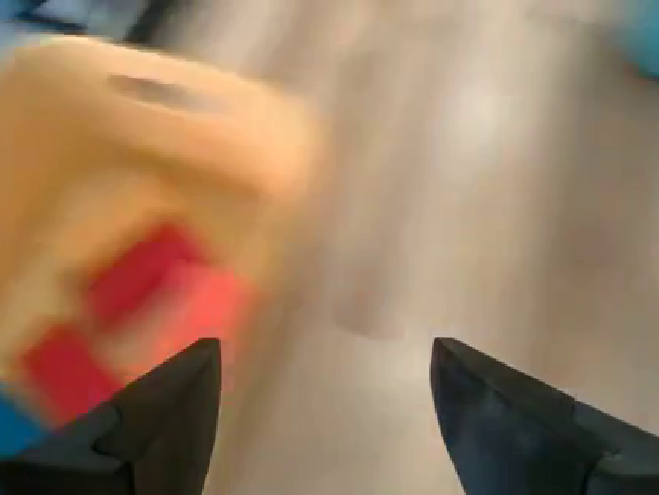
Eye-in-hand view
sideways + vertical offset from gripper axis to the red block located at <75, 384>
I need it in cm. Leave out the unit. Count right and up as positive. [-10.1, -6.0]
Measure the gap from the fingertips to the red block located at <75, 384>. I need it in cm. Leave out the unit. 14.5
